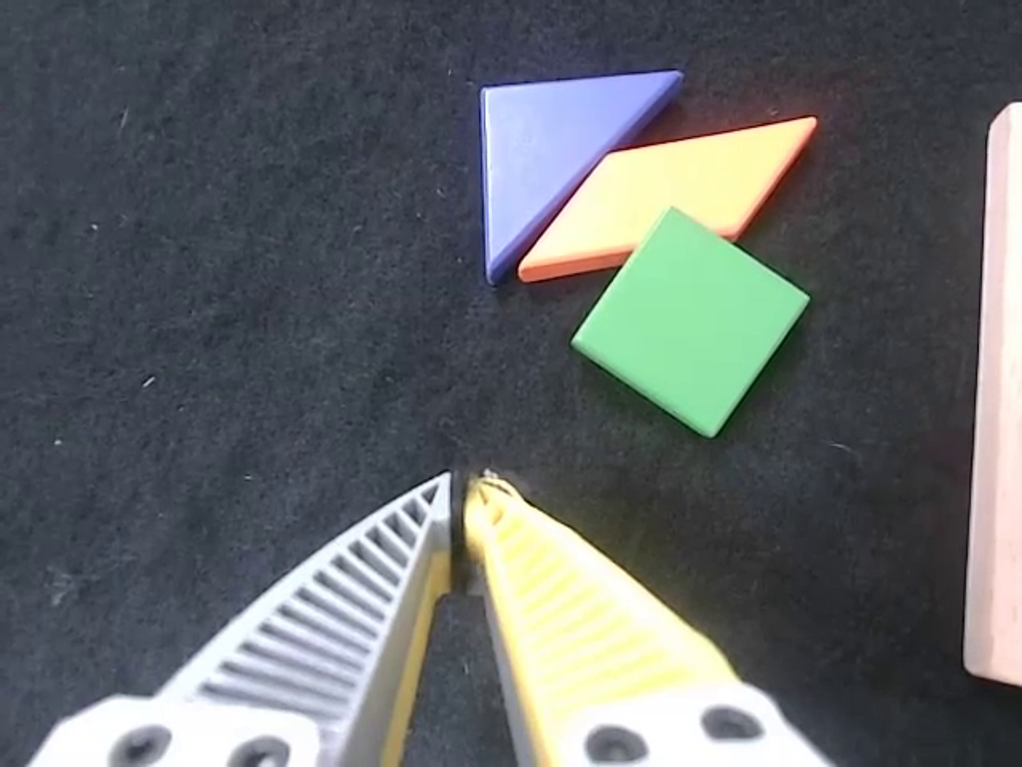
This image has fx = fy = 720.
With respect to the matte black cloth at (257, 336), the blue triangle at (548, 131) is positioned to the right in the frame.
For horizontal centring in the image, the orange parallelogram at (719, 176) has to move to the left.
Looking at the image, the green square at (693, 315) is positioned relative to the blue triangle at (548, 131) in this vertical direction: down.
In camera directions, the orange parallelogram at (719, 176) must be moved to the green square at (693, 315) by 0.3 inches left, 1.2 inches down and 0.4 inches back.
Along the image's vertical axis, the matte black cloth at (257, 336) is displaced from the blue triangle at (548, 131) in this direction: down.
